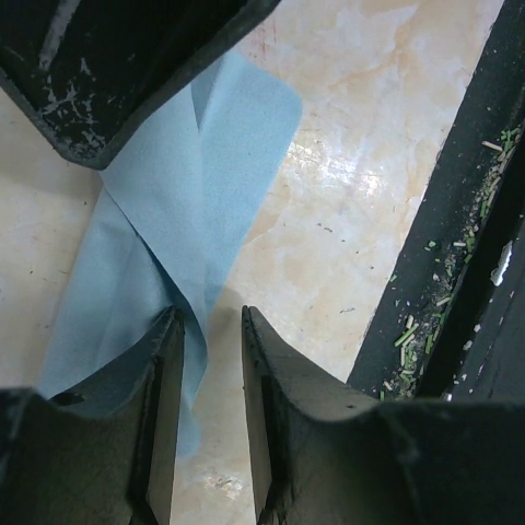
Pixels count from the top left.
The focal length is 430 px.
the light-blue cloth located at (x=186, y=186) from gripper fingertips - 0.05 m
